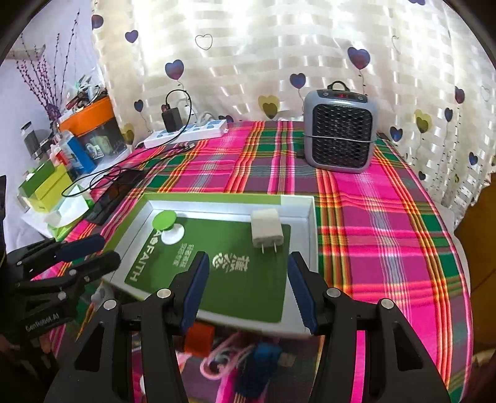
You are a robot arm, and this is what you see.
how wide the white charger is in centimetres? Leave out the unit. 3.3
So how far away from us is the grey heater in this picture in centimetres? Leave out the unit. 23.9
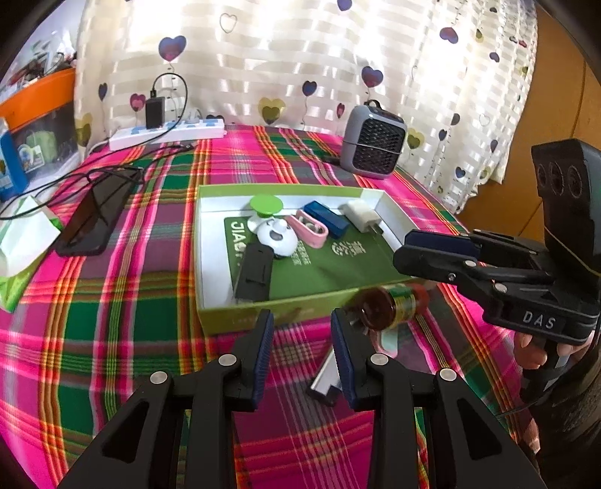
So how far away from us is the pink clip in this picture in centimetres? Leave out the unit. 22.4
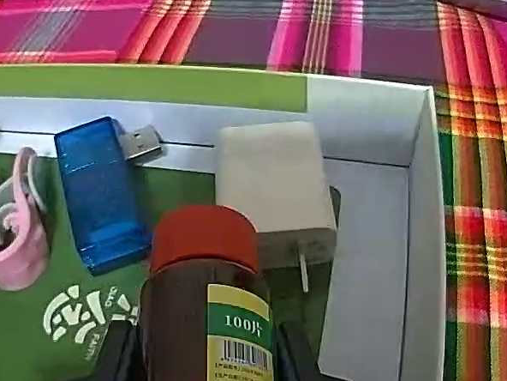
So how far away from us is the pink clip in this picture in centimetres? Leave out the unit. 15.8
